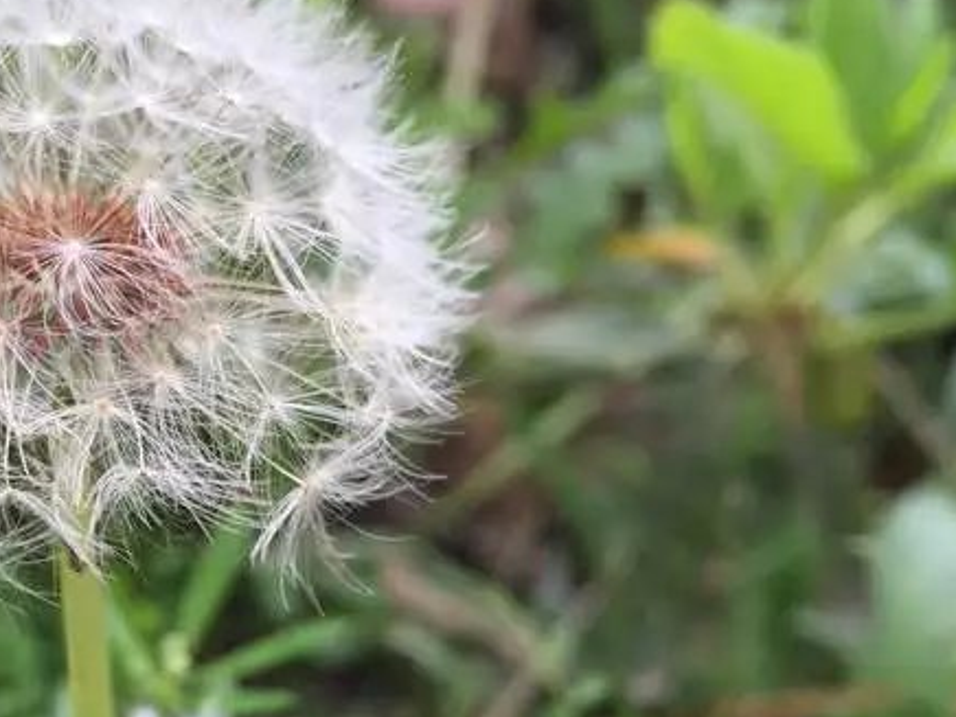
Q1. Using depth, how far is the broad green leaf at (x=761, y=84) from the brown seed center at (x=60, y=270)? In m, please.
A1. A string stretched from the broad green leaf at (x=761, y=84) to the brown seed center at (x=60, y=270) would measure 0.156 metres.

